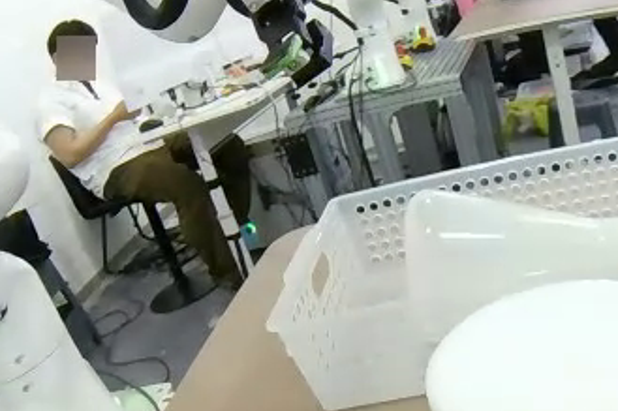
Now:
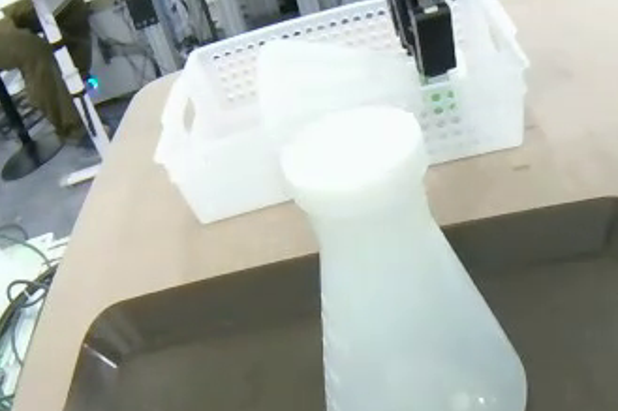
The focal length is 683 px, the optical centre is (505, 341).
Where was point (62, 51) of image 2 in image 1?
[218, 191]
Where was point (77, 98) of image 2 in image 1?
[232, 241]
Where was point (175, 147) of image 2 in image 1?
[296, 313]
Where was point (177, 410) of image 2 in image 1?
out of view
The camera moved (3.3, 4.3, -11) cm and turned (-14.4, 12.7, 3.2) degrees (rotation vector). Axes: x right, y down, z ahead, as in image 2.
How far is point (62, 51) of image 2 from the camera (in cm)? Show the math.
In image 1: (218, 191)
Lens distortion: too large to triangulate
Depth ≈ 179.2 cm
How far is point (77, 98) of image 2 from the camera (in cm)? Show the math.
In image 1: (232, 241)
Lens distortion: too large to triangulate
Depth ≈ 196.1 cm
